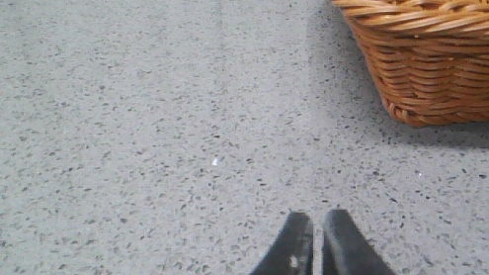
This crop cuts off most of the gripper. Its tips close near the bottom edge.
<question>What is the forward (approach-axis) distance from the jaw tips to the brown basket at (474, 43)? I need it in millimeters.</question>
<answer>88</answer>
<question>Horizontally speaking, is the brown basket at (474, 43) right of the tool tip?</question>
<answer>Yes.</answer>
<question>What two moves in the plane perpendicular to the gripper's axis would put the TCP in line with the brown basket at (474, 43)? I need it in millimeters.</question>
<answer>right by 62 / up by 38</answer>
